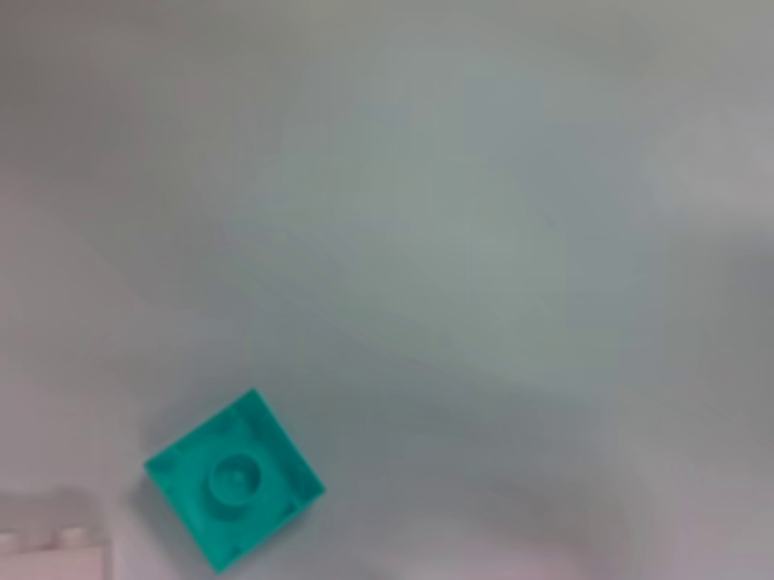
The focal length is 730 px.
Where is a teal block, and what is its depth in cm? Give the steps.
Pixel: (235, 477)
Edges: (181, 518), (290, 442)
Size in pixels = √((290 - 181)² + (518 - 442)²) = 133 px
Physical size ≈ 3.1 cm
Depth = focal length × physical size / size in pixels = 730 × 3.1 / 133 = 17.0 cm
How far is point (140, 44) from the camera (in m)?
0.213
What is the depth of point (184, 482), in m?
0.180
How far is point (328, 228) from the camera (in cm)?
20.9
